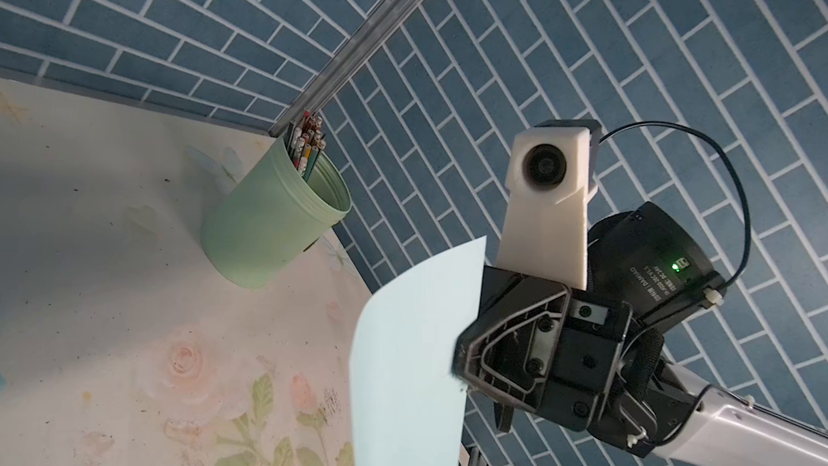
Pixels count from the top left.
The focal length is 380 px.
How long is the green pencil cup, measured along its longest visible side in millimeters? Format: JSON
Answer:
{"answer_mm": 184}
